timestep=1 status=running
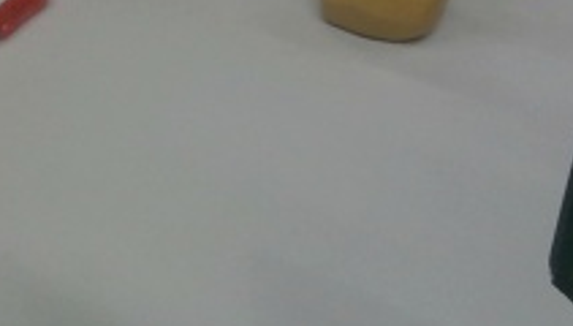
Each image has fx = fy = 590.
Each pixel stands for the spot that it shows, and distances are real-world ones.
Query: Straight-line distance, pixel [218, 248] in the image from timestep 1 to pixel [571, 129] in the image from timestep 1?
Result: 7.0 inches
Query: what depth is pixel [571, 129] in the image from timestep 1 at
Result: 11.5 inches
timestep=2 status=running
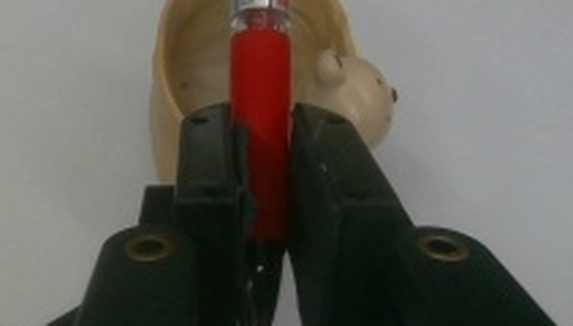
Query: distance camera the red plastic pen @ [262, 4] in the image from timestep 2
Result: 3.6 inches
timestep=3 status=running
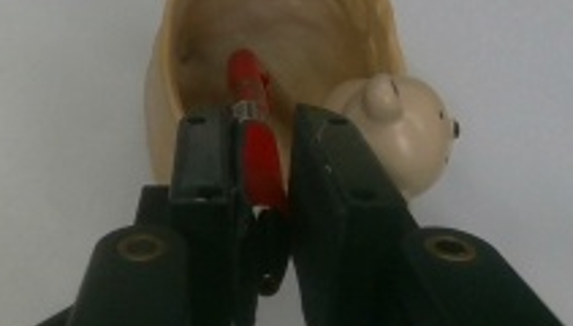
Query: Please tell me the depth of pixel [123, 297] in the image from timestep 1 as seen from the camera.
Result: 7.6 inches
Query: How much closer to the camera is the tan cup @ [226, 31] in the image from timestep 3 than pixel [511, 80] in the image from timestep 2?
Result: 4.8 inches
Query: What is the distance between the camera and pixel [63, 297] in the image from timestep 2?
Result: 8.8 inches
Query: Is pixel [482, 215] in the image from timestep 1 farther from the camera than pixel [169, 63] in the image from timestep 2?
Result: yes
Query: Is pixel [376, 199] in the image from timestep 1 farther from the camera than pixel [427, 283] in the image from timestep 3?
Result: yes
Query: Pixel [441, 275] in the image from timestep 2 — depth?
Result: 2.6 inches
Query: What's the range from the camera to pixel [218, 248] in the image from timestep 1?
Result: 8.4 inches
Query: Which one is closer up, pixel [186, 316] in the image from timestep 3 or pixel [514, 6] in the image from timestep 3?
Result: pixel [186, 316] in the image from timestep 3
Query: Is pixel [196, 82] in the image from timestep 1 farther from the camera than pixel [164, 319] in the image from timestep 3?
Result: yes
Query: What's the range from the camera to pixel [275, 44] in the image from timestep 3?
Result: 7.5 inches
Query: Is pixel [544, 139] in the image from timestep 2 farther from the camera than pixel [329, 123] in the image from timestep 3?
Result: yes
